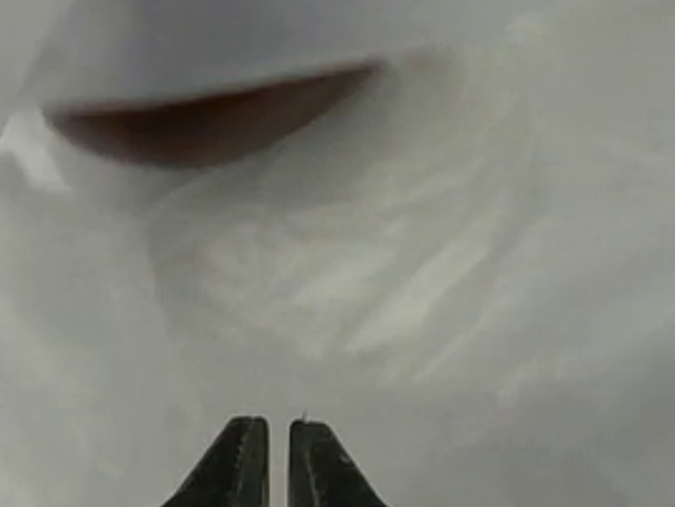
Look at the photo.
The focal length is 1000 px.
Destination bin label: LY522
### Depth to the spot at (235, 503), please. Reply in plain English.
Looking through the camera, the spot at (235, 503) is about 10.7 cm away.

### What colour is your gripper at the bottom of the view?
Black or very dark grey

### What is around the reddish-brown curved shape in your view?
A pale, crinkled-looking surface is around the reddish-brown shape.

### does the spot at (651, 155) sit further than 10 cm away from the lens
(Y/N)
Y

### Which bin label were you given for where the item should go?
The item should go to the bin labelled LY522.

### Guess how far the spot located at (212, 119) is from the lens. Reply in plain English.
The camera is separated from the spot located at (212, 119) by 23.7 cm.

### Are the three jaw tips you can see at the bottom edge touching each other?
There are only two jaw tips, with a gap between them

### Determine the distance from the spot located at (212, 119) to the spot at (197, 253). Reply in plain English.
The distance separating the spot located at (212, 119) and the spot at (197, 253) is roughly 3.2 cm.

